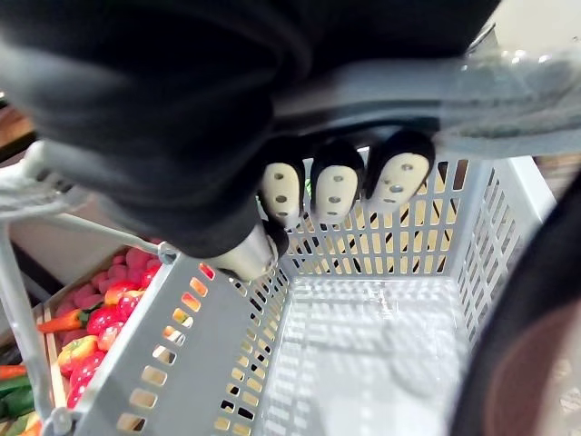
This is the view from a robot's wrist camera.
(1) Which is farther out, pixel (380,401) or pixel (398,153)? Reply in plain English.
Solution: Pixel (380,401) is further away.
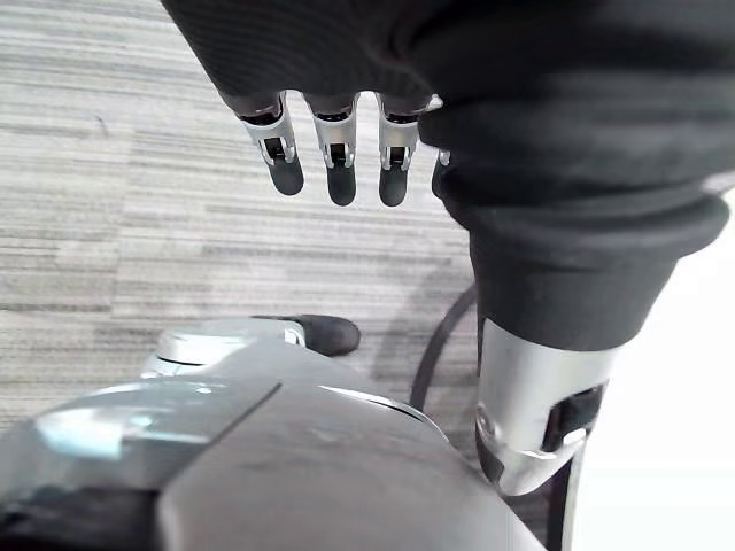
(2) Which is farther out, pixel (218,317) or pixel (446,224)? Reply in plain English.
Solution: Pixel (446,224) is further away.
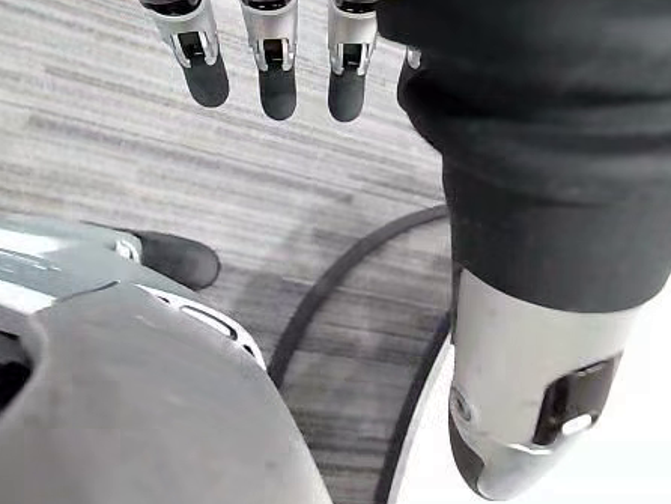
(3) Which is farther out, pixel (59,206) or pixel (658,142)? Reply in plain English.
Solution: Pixel (59,206) is further away.
